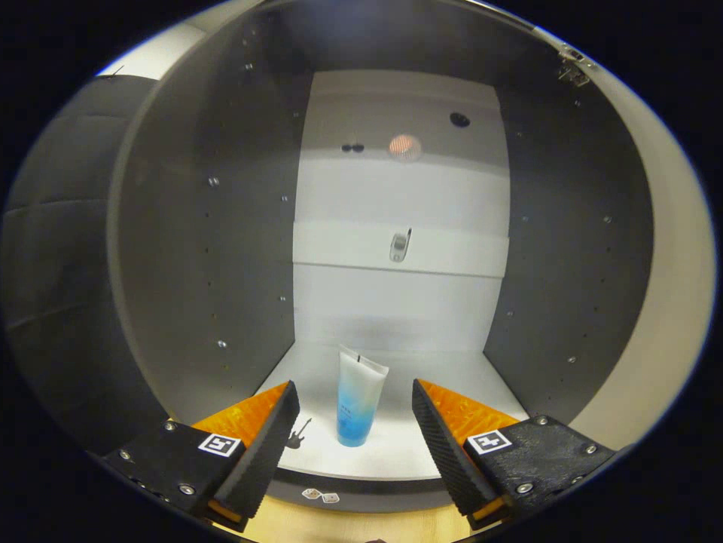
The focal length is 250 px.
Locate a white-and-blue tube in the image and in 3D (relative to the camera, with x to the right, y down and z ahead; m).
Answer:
(358, 396), at (-0.002, 0.106, 0.161)

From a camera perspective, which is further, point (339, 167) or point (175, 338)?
point (339, 167)

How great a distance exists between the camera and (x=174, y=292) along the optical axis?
5.43 inches

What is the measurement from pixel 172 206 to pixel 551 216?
0.378 m

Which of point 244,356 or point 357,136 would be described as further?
point 357,136

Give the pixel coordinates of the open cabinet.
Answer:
(398, 445)

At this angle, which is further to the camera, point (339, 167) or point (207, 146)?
point (339, 167)

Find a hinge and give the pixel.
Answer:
(572, 69)

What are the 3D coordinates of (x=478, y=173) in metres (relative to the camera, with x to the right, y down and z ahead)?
(0.188, -0.184, 0.337)

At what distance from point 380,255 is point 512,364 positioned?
275 mm

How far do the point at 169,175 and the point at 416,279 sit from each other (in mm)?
346

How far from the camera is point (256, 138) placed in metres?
0.216

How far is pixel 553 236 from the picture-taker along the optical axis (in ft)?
0.744

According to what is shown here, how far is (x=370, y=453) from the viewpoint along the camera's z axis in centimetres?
17.4

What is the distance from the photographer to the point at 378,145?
1.130 feet

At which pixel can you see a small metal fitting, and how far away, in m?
(400,246), 0.367 m

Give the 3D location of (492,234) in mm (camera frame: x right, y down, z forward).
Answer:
(207, -68, 351)

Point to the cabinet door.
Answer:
(669, 302)

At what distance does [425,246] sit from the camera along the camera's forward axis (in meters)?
0.364

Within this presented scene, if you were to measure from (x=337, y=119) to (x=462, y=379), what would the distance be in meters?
0.513

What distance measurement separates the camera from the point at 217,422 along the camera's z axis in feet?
0.257

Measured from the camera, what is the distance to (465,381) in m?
0.306
